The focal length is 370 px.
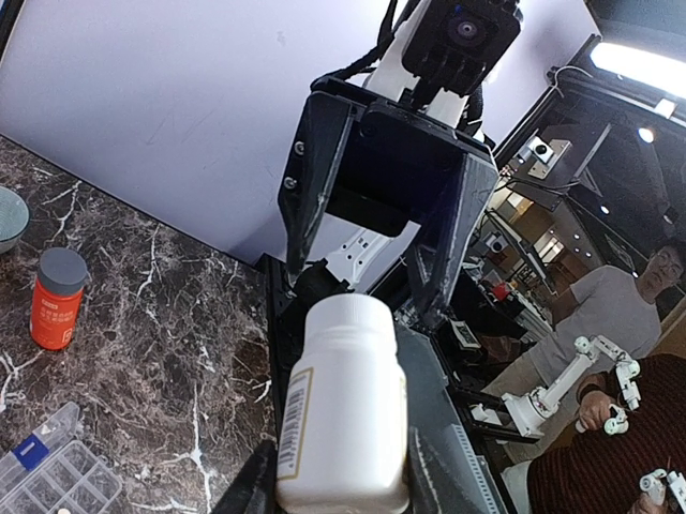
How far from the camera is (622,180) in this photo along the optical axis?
343.0 cm

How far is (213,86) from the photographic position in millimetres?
579

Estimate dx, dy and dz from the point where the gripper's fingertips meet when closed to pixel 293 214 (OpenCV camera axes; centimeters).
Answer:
(-2.1, -7.4, 7.2)

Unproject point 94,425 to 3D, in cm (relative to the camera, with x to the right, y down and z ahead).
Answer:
(-24.4, 17.0, 29.3)

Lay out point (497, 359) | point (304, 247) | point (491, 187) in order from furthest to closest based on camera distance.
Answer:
1. point (497, 359)
2. point (491, 187)
3. point (304, 247)

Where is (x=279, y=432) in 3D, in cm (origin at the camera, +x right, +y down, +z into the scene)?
(-7.4, 23.3, 45.4)

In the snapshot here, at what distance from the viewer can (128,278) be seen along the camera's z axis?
1.562 ft

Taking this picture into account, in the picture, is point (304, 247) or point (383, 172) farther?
point (383, 172)

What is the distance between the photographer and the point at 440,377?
0.883m

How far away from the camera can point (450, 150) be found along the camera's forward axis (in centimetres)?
16.2

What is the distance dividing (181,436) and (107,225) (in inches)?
14.28

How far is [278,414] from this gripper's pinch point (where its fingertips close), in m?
0.425

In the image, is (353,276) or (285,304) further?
(285,304)

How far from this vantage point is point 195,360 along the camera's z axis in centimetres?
45.6

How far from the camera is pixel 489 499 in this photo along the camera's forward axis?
1.957 ft

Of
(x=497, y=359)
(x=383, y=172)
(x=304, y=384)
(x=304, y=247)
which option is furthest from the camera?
(x=497, y=359)

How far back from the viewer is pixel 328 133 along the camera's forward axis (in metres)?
0.147

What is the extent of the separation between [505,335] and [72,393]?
3.867 metres

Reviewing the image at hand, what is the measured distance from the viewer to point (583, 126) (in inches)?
24.87

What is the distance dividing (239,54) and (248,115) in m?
0.115

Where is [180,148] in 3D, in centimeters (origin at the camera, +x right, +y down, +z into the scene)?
(-28.8, -20.7, 62.8)

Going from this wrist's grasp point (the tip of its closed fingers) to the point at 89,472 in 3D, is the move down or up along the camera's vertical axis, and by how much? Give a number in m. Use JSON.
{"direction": "down", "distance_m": 0.146}

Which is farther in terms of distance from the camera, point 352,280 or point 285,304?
point 285,304

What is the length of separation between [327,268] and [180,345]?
0.793ft

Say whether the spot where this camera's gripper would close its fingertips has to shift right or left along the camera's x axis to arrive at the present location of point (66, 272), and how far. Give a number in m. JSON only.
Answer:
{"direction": "left", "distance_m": 0.256}

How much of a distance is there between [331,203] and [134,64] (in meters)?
0.575

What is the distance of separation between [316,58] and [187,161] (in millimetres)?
306
